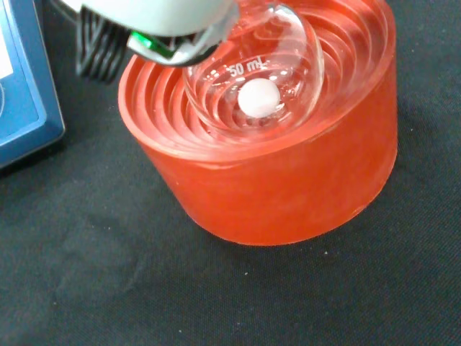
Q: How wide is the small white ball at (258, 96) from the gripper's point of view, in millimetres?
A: Looks like 14mm.
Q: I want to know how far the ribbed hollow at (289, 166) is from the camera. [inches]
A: 4.9in, roughly.
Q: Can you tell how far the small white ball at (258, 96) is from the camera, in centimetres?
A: 14.2cm or so.
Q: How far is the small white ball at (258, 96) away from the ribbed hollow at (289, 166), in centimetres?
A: Roughly 3.0cm in a straight line.
